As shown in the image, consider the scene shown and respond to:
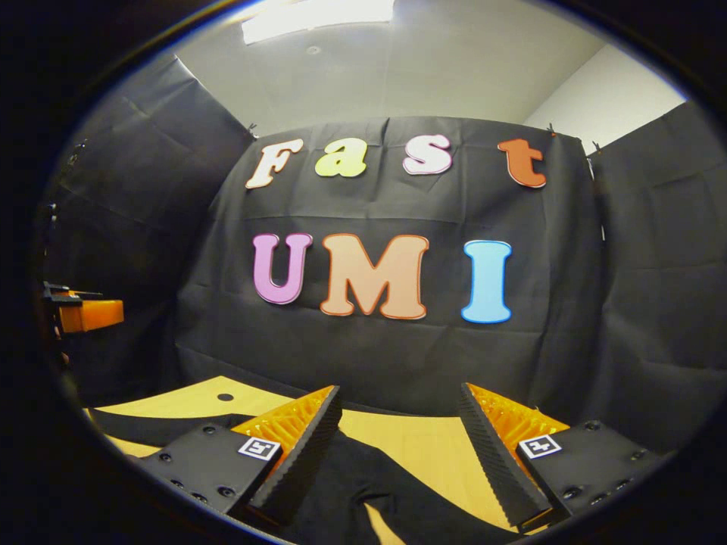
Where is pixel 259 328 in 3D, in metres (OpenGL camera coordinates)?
(-0.404, -0.227, -0.876)

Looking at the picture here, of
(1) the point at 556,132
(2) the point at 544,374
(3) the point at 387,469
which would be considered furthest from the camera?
(1) the point at 556,132

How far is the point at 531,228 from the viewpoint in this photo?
695 mm

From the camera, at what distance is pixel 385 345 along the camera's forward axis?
0.740 m

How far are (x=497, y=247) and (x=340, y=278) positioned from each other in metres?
0.526

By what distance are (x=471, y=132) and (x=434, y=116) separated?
8.10 inches

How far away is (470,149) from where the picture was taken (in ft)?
2.691

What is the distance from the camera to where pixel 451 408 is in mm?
620

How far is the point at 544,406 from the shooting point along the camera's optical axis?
21.15 inches

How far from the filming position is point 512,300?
0.661 meters

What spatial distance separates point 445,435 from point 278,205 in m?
1.029

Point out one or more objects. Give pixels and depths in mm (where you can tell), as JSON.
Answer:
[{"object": "table", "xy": [431, 446], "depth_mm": 402}, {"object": "garment", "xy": [370, 492]}]

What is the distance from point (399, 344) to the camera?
2.388ft

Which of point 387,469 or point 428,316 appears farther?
point 428,316

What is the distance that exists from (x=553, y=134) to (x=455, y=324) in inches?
43.94

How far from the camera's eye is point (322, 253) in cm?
87.0

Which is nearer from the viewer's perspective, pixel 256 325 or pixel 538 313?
pixel 538 313

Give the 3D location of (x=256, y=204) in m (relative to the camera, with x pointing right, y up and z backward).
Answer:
(-0.448, 0.324, -0.937)
